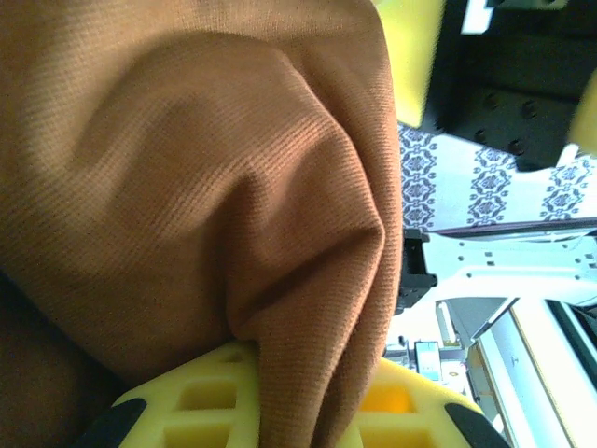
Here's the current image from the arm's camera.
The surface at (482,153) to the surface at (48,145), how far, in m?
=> 0.701 m
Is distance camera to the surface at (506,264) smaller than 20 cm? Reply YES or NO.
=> NO
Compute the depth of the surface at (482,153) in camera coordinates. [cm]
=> 64.0 cm
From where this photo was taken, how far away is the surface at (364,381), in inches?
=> 2.4 in
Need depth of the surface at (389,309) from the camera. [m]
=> 0.066 m
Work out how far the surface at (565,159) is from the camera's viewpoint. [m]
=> 0.136 m
